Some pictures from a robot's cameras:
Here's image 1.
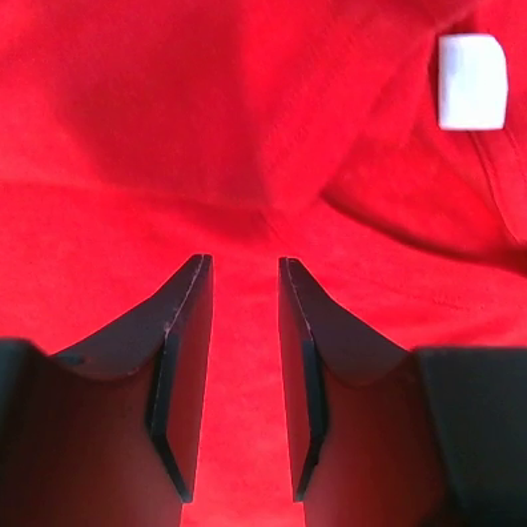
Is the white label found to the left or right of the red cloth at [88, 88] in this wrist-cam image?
right

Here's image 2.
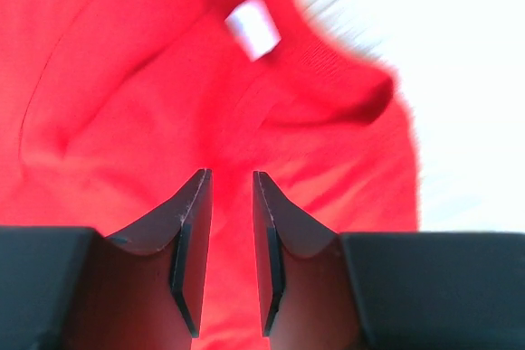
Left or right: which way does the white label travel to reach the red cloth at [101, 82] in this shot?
left

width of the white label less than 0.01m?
no

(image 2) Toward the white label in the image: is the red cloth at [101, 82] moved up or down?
up

